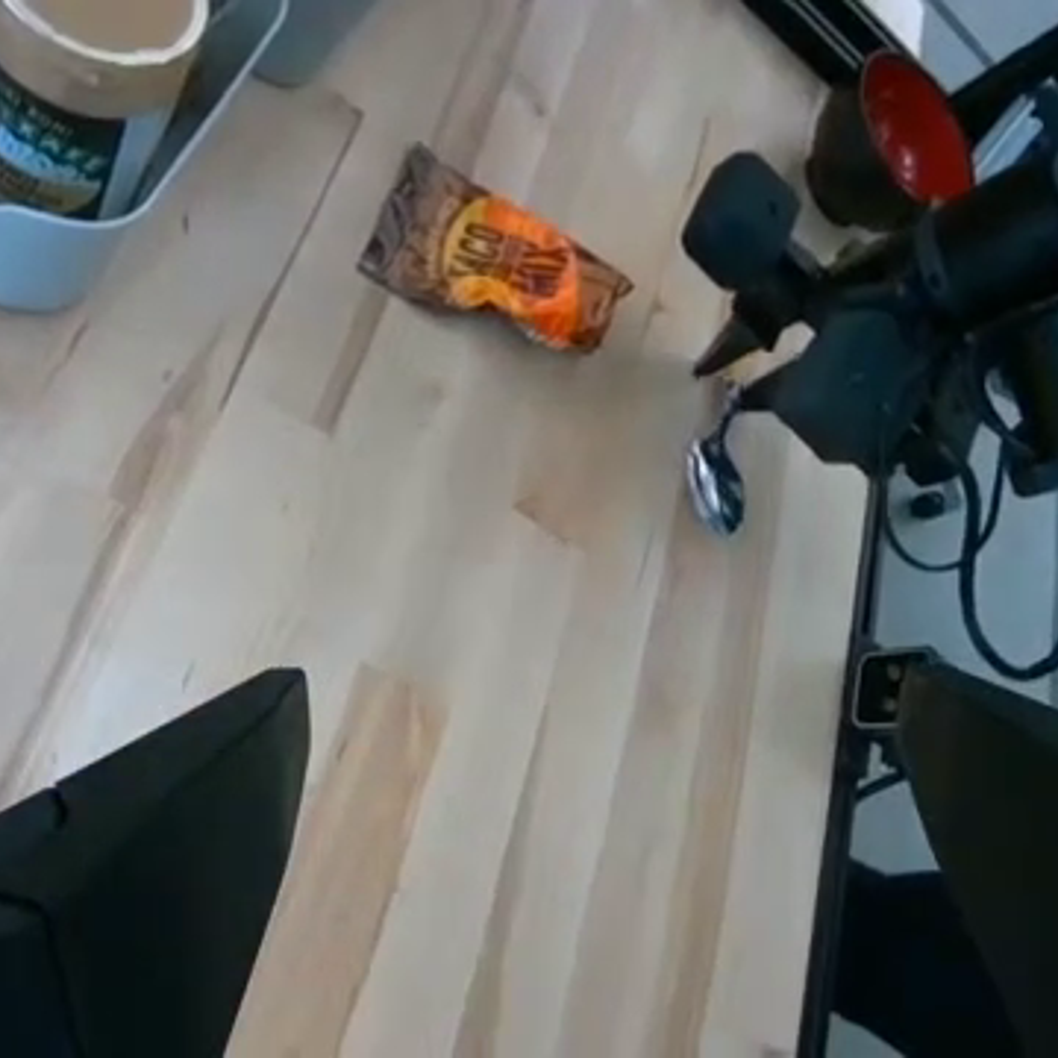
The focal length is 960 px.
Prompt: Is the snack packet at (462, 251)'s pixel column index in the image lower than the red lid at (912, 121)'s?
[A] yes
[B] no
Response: A

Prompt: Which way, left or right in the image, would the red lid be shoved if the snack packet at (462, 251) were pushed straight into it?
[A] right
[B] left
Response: A

